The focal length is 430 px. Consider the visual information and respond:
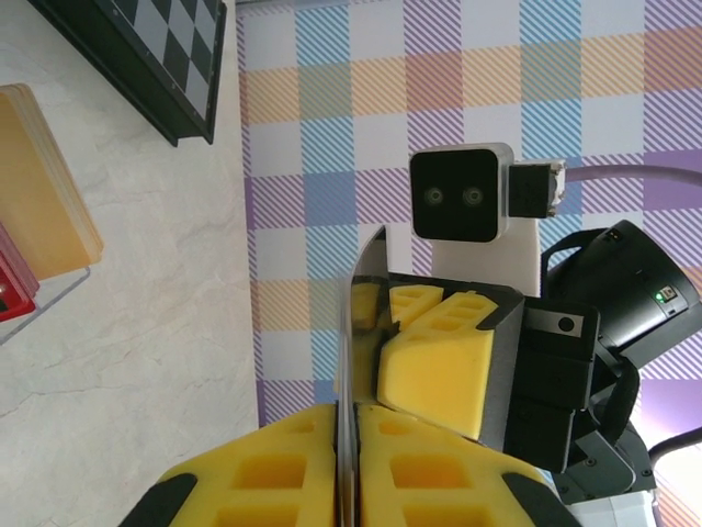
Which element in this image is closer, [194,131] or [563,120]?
[194,131]

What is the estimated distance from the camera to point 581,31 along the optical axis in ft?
2.120

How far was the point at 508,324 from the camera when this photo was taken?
5.72 inches

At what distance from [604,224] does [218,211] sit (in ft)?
1.892

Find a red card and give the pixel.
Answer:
(9,288)

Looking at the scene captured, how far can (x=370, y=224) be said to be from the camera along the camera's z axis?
28.22 inches

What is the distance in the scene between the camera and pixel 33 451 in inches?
10.64

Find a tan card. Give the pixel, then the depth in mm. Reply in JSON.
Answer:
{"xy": [38, 187], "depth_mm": 193}

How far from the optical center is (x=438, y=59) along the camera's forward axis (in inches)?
26.78

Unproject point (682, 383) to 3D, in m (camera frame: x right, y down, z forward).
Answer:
(0.536, 0.188, 0.675)

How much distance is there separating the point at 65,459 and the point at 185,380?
0.170 meters

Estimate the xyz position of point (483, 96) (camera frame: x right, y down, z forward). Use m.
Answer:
(0.218, -0.266, 0.675)

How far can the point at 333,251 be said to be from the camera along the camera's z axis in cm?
72.8

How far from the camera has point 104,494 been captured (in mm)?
332

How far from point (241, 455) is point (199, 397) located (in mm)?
465

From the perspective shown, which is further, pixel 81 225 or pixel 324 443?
pixel 81 225

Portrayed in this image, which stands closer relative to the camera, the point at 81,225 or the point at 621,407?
the point at 81,225

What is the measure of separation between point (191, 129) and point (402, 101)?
38.4 centimetres

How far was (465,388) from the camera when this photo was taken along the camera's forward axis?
0.420ft
